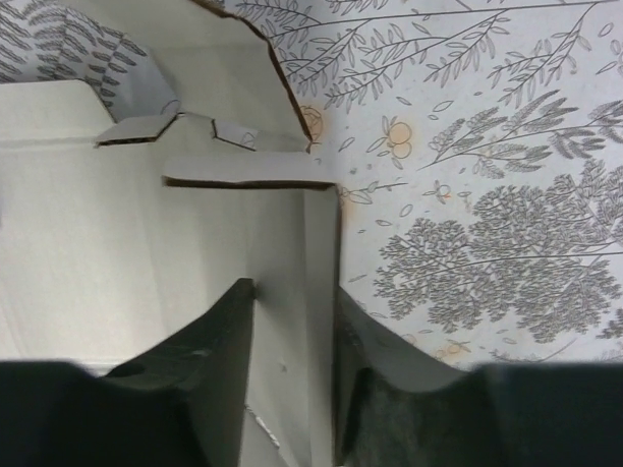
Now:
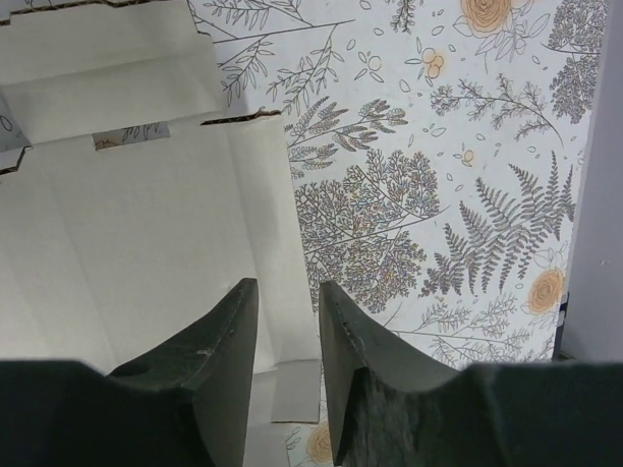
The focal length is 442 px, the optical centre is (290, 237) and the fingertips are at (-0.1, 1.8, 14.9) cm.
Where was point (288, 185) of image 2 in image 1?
[480, 184]
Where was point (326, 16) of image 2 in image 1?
out of view
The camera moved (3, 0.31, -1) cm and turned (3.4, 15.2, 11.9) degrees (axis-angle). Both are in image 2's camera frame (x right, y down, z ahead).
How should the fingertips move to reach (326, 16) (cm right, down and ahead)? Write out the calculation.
Same point in image 1: out of view, so can't triangulate
Estimated depth: about 22.0 cm
Right of the camera = (x - centre x) * depth / focal length = (326 - 290) * 22.0 / 442 = 1.8 cm
Down from the camera = (y - centre y) * depth / focal length = (16 - 237) * 22.0 / 442 = -11.0 cm
Offset = (right, down, depth) - fingertips = (1.8, -11.0, 22.0) - (-0.1, 1.8, 14.9) = (1.9, -12.8, 7.1) cm
Is that point where the fingertips would close? no
